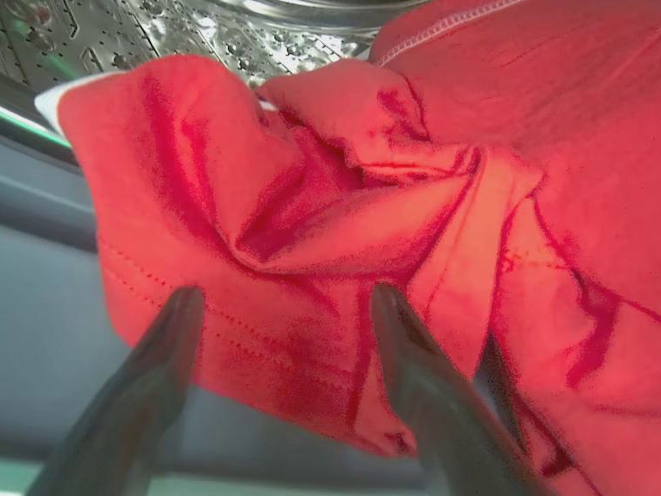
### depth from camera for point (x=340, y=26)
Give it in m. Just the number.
0.352

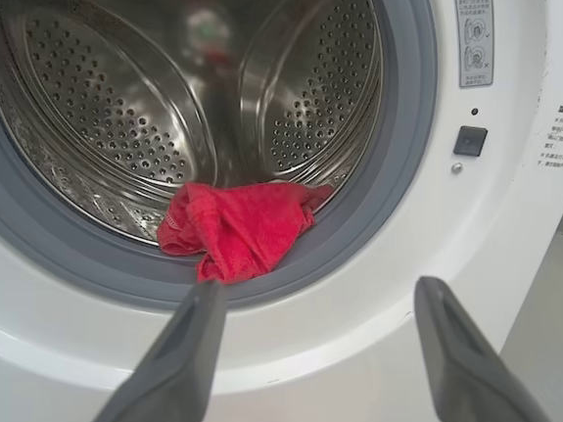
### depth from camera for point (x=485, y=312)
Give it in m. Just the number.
0.412

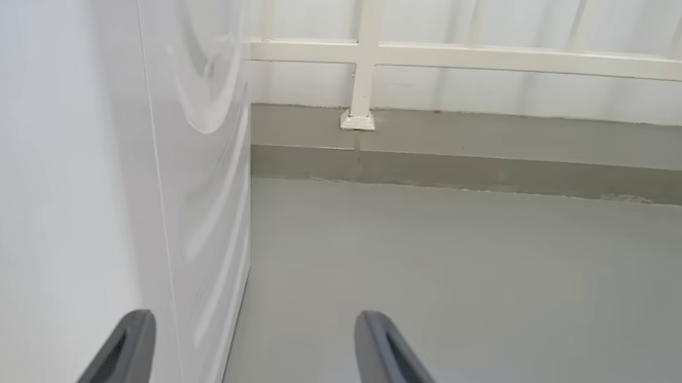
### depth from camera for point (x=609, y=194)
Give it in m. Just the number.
1.126

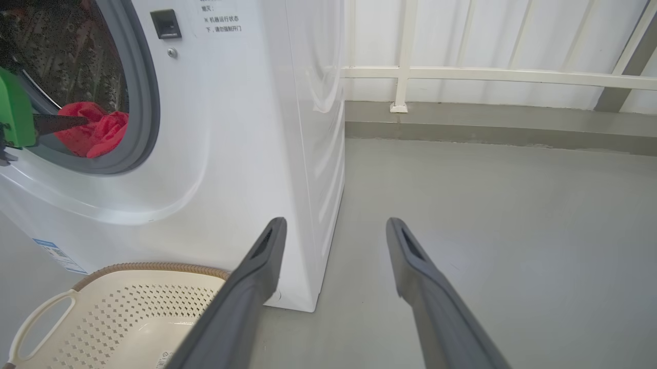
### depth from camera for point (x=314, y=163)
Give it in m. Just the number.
0.368

